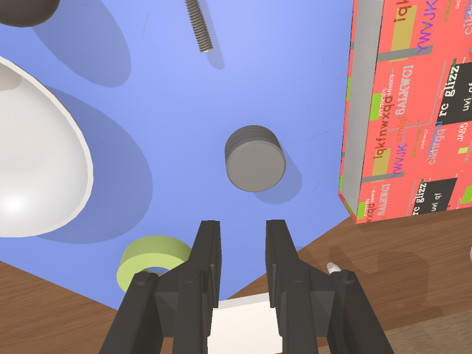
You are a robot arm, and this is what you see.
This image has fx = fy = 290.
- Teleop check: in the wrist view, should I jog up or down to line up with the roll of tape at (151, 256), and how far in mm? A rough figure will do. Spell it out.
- seventy-six millimetres down
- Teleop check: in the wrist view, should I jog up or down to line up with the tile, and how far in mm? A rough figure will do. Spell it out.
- one hundred ninety-nine millimetres down
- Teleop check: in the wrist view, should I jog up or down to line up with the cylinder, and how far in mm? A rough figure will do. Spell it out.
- eleven millimetres up
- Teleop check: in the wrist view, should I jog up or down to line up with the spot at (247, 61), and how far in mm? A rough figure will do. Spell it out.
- sixty-four millimetres up
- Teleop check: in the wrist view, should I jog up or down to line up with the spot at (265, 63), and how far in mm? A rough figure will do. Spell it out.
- sixty-three millimetres up
